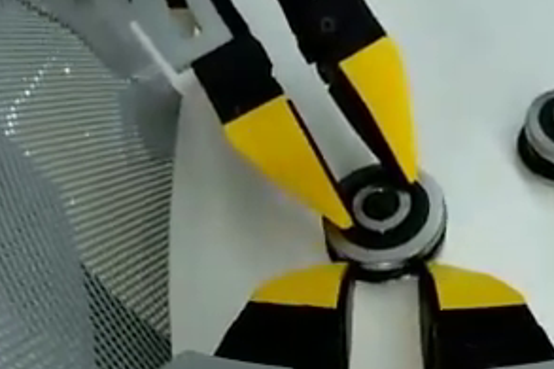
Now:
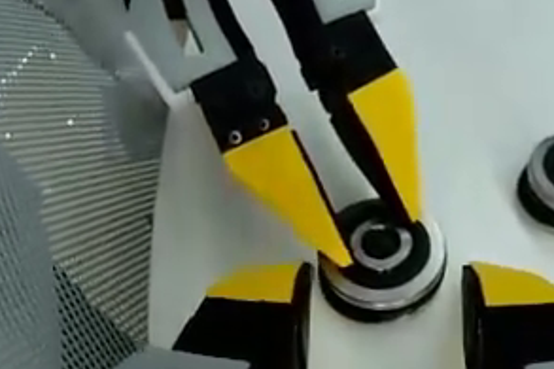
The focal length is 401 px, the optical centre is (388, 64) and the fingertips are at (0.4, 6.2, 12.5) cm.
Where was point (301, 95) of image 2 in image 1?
[298, 68]
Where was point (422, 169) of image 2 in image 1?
[416, 131]
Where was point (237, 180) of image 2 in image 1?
[238, 152]
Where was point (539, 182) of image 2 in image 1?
[536, 137]
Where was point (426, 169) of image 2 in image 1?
[419, 131]
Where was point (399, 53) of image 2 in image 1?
[397, 25]
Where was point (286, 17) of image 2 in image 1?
out of view
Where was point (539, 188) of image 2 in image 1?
[536, 142]
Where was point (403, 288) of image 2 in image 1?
[404, 247]
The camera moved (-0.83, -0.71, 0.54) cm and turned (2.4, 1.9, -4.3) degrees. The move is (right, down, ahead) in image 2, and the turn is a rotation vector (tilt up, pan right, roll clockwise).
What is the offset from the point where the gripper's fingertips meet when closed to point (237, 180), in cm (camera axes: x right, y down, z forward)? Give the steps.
Same point in image 1: (238, 152)
Lens distortion: too large to triangulate
Estimated depth ~ 16.4 cm
Right of the camera ~ -6.7 cm
Down from the camera ~ 5.2 cm
Offset = (right, down, depth) - fingertips = (-6.7, 5.2, 16.4) - (0.4, 6.2, 12.5) = (-7.1, -1.0, 3.9) cm
Between the fingers? no
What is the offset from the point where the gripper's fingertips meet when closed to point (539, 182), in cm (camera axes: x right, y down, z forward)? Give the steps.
Same point in image 1: (536, 137)
Lens distortion: too large to triangulate
Estimated depth ~ 13.5 cm
Right of the camera ~ 5.5 cm
Down from the camera ~ 4.3 cm
Offset = (right, down, depth) - fingertips = (5.5, 4.3, 13.5) - (0.4, 6.2, 12.5) = (5.1, -1.9, 1.0) cm
Between the fingers? no
